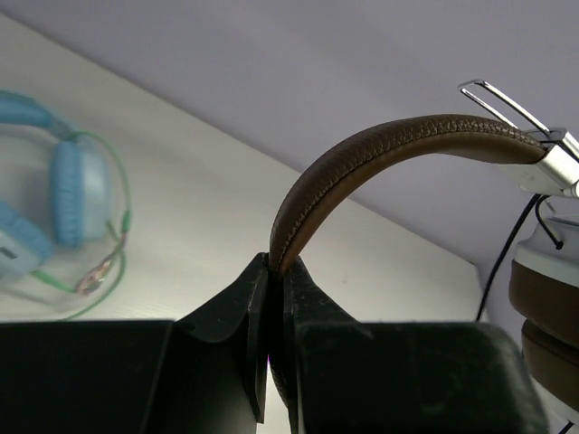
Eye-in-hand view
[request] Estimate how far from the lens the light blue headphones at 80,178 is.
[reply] 348mm.
